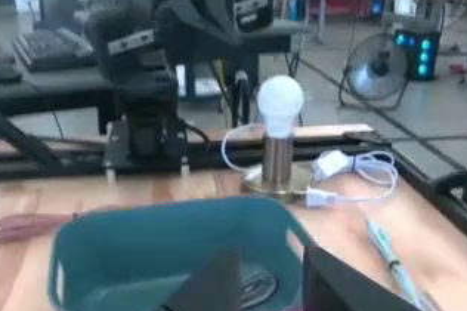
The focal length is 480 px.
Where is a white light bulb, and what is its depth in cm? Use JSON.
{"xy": [280, 101], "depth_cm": 58.3}
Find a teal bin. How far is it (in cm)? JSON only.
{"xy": [126, 252], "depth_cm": 45.2}
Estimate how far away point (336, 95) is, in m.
3.73
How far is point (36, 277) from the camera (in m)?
0.47
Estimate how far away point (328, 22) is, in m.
4.54
